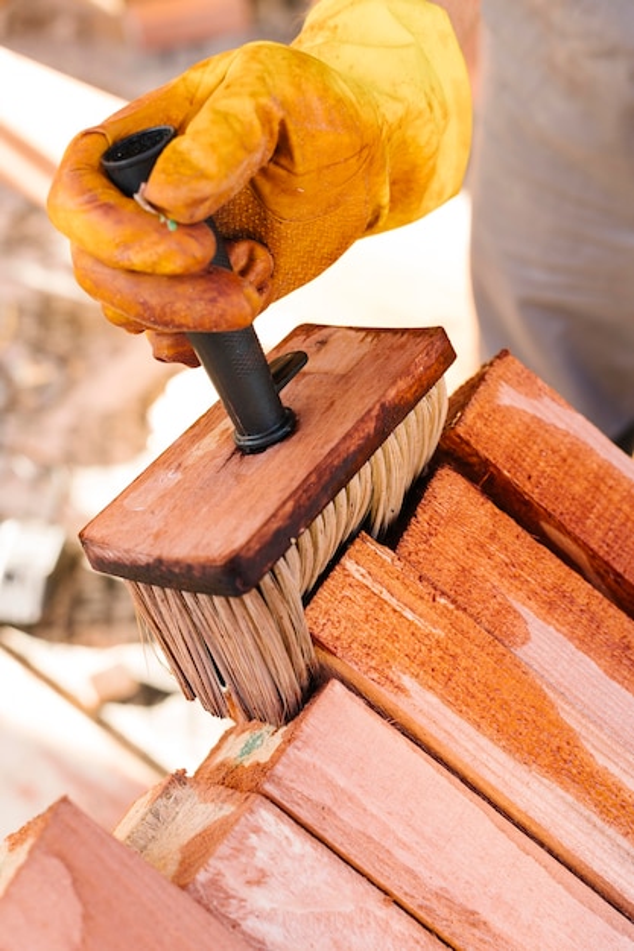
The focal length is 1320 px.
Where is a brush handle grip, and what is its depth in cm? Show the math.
Pixel: (215, 348)
Endpoints: (129, 135), (272, 442)
Size in pixels = sqrt((272 - 129)^2 + (442 - 135)^2) = 339 px
True size ≈ 13.0 cm
Distance from the camera = focal length * true size / size in pixels = 1320 * 13.0 / 339 = 50.6 cm
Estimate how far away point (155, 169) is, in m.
0.463
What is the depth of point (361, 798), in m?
0.469
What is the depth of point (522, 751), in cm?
49.6
